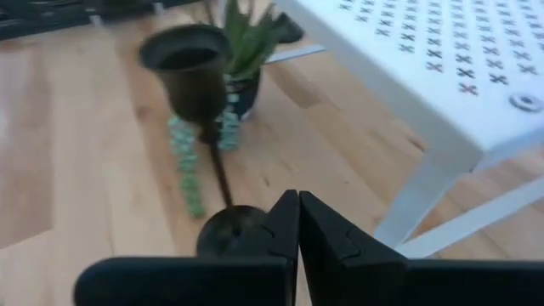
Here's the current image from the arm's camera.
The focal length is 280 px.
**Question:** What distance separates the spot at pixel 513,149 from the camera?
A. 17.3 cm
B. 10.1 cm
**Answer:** B. 10.1 cm

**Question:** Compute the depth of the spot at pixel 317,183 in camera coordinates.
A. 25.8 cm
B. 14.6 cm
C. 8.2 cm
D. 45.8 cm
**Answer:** A. 25.8 cm

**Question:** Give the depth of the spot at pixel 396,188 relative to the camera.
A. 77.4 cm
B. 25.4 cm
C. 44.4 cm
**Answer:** B. 25.4 cm

